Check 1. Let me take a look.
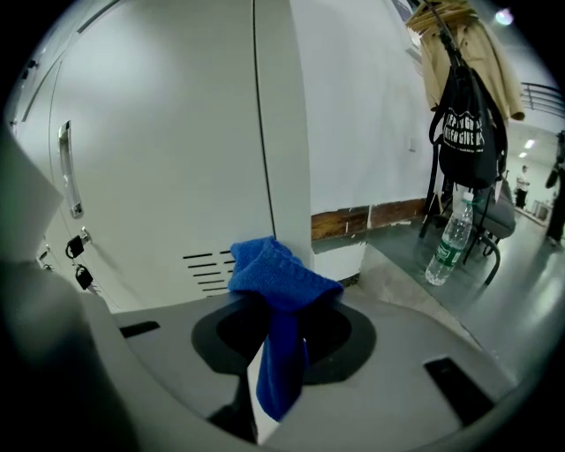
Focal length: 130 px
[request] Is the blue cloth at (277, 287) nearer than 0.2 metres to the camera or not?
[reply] yes
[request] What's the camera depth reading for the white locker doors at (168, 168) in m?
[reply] 0.071 metres.
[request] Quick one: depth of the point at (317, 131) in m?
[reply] The point at (317, 131) sits about 0.480 metres away.
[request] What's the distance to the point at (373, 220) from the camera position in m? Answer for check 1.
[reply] Approximately 0.706 metres.
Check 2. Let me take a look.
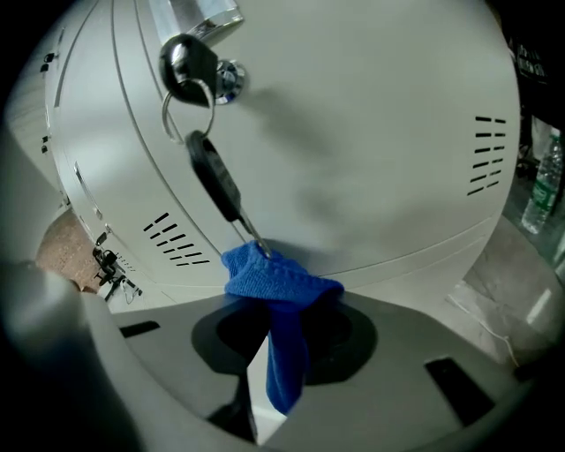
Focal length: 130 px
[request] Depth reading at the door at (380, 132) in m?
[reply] 0.046 metres, roughly.
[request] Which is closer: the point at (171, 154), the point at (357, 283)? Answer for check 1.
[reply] Closer: the point at (171, 154)
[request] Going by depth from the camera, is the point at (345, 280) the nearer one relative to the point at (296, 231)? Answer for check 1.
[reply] no
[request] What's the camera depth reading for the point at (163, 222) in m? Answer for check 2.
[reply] Estimated at 0.090 metres.
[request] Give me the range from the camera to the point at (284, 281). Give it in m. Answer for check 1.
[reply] 0.081 metres or so.
